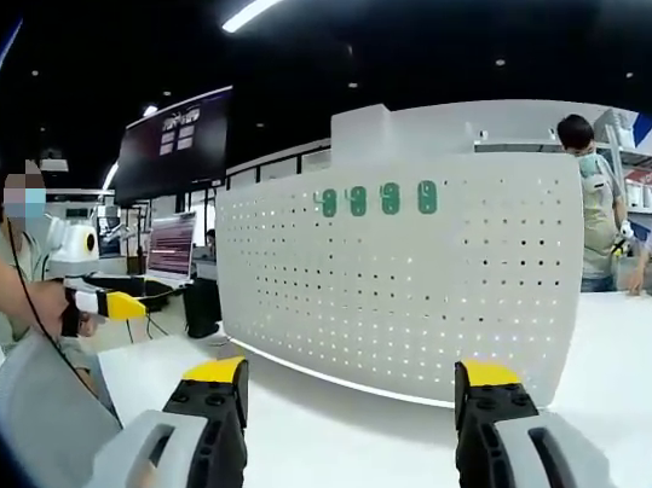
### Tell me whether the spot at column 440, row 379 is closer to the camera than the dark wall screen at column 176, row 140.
yep

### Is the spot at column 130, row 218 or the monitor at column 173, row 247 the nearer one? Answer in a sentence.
Pretty sure it's the monitor at column 173, row 247.

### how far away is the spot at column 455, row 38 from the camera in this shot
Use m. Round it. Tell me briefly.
Estimated at 1.51 m.

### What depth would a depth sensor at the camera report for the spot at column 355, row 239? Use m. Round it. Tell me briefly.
Around 0.38 m.

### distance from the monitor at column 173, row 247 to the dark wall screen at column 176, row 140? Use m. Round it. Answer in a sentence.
The distance is about 0.38 m.

